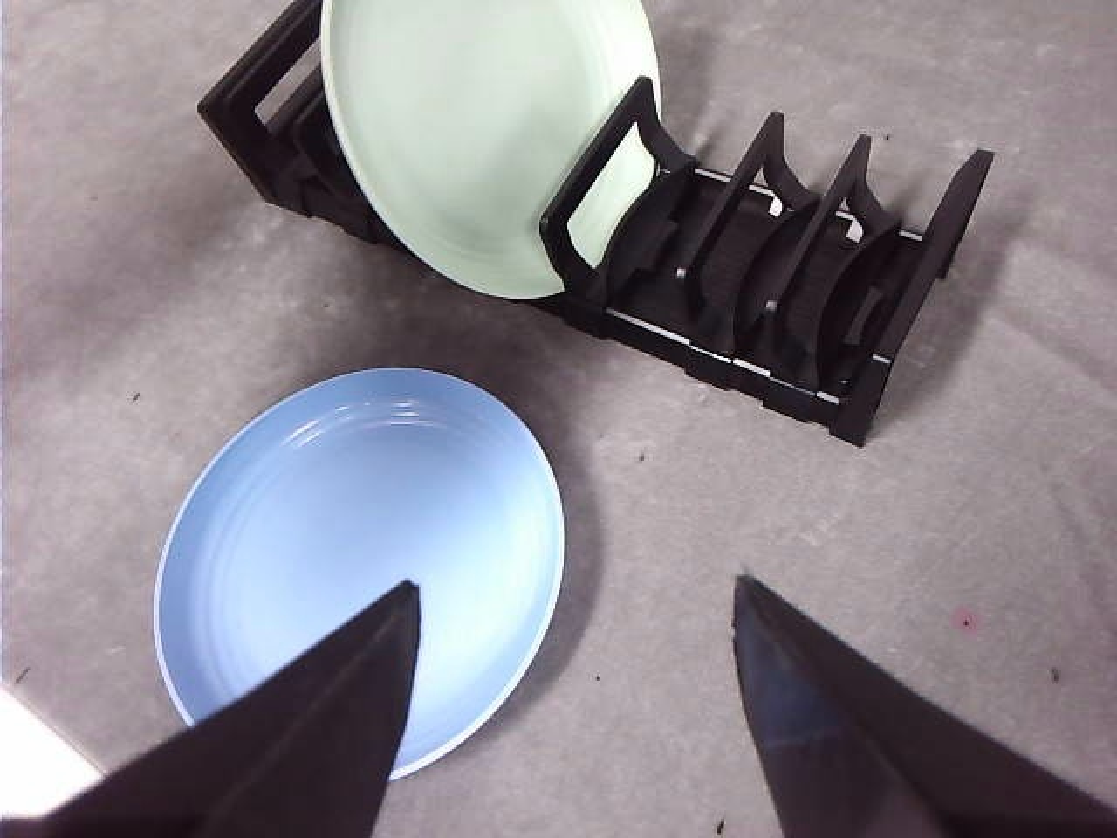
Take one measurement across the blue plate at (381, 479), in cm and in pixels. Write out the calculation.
Real span ≈ 19.2 cm
Edges: (180, 512), (552, 610)
Apparent span = √((552 - 180)² + (610 - 512)²) = 385 px
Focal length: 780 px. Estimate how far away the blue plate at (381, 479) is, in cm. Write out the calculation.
Depth = focal length × real span / apparent span = 780 × 19.2 / 385 = 38.9 cm
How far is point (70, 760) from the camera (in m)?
0.373
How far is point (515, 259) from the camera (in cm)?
40.5
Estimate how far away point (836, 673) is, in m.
0.089
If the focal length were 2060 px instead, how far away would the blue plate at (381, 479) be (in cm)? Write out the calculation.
Depth = focal length × real span / apparent span = 2060 × 19.2 / 385 = 102.7 cm
